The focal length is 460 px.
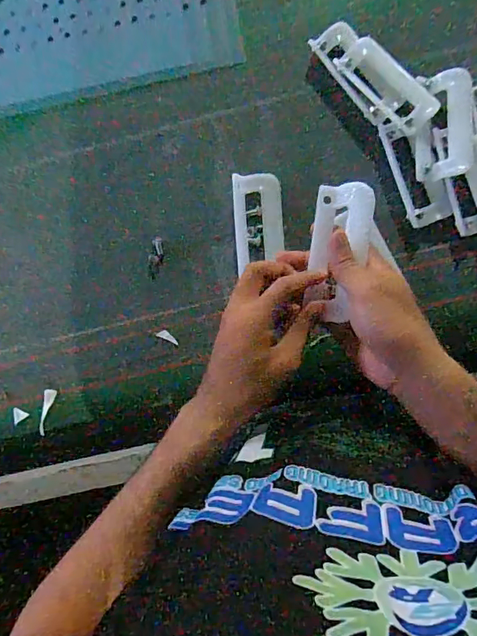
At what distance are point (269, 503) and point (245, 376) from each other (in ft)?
0.397

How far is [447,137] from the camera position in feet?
1.623

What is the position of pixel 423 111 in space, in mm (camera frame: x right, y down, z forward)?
(201, -224, 498)

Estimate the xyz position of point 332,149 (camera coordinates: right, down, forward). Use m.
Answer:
(0.109, -0.194, 0.529)

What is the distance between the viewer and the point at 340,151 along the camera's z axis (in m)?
0.527

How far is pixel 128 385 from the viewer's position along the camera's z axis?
0.553 meters

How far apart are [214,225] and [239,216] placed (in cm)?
3.7

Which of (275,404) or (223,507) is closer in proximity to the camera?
(223,507)

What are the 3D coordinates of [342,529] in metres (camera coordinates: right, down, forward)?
(0.064, 0.130, 0.282)

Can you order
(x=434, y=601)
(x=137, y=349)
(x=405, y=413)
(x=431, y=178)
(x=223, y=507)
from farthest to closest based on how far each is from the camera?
(x=137, y=349)
(x=431, y=178)
(x=405, y=413)
(x=223, y=507)
(x=434, y=601)

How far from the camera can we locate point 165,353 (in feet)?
1.797

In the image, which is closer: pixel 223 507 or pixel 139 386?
pixel 223 507

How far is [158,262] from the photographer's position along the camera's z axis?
546 mm

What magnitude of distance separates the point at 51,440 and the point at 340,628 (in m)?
0.417

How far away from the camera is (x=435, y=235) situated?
19.97 inches

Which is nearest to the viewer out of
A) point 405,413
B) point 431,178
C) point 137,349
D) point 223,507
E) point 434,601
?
point 434,601

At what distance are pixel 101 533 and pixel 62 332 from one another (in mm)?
254

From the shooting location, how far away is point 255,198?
0.530m

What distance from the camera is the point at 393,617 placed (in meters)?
0.224

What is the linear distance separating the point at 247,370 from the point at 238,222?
0.669 ft

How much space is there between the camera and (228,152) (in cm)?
54.3

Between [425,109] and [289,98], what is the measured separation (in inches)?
5.97
